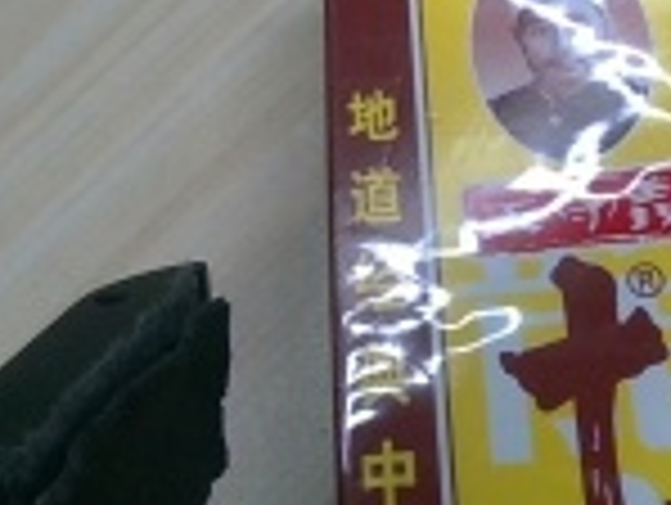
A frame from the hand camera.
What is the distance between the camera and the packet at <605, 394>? 101 mm
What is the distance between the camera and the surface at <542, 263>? 108 mm
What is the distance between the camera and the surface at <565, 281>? 107 mm
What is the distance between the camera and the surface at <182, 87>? 159 mm
